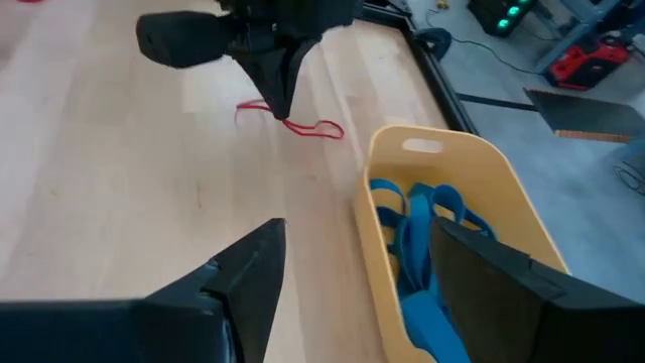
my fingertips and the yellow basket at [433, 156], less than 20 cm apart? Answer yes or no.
no
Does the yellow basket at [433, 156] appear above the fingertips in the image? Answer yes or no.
yes
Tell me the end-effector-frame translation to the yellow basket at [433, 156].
right 9.9 cm, down 3.6 cm, forward 21.1 cm
